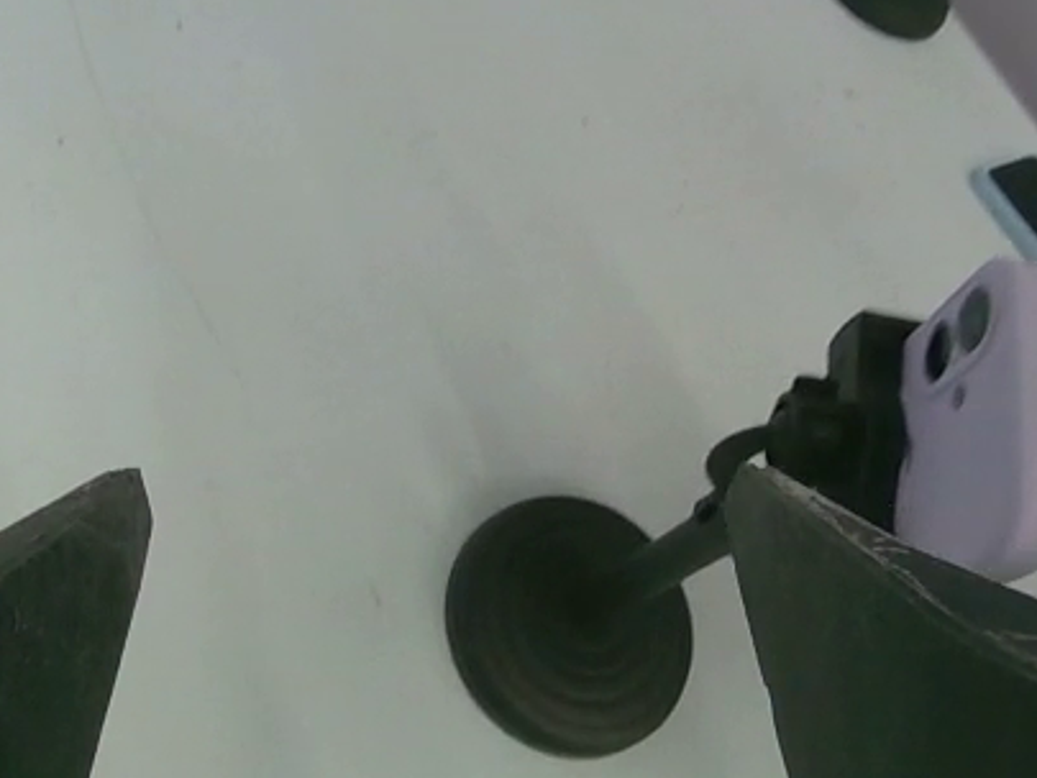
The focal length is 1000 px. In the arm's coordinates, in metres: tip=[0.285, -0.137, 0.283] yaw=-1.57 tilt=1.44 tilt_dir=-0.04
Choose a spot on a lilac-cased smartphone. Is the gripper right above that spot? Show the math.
Lilac-cased smartphone: pixel (981, 502)
Where the gripper would land: (222, 762)
Error right in the picture ≈ 0.142 m
Error up in the picture ≈ 0.027 m
Picture right, in the arm's axes = (cos(yaw), sin(yaw)) = (cos(-1.57), sin(-1.57)) = (0.001, -1.000)
Picture up, in the arm's axes = (-sin(yaw), cos(yaw)) = (1.000, 0.001)
Move = error right × picture right + error up × picture up = 0.142 × (0.001, -1.000) + 0.027 × (1.000, 0.001) = (0.027, -0.142) m
Target = tip + move = (0.285, -0.137) + (0.027, -0.142) = (0.312, -0.279) m
Distance to move = √(0.027² + (-0.142)²) = 0.145 m
Lined up (within 0.02 m)? 0.145 ≥ 0.02, so no
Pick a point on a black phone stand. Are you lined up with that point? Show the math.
Black phone stand: pixel (567, 605)
Where the gripper would land: (222, 762)
Error right in the picture ≈ 0.135 m
Error up in the picture ≈ 0.067 m
Picture right, in the arm's axes = (cos(yaw), sin(yaw)) = (cos(-1.57), sin(-1.57)) = (0.001, -1.000)
Picture up, in the arm's axes = (-sin(yaw), cos(yaw)) = (1.000, 0.001)
Move = error right × picture right + error up × picture up = 0.135 × (0.001, -1.000) + 0.067 × (1.000, 0.001) = (0.067, -0.135) m
Target = tip + move = (0.285, -0.137) + (0.067, -0.135) = (0.352, -0.272) m
Distance to move = √(0.067² + (-0.135)²) = 0.151 m
Lined up (within 0.02 m)? 0.151 ≥ 0.02, so no
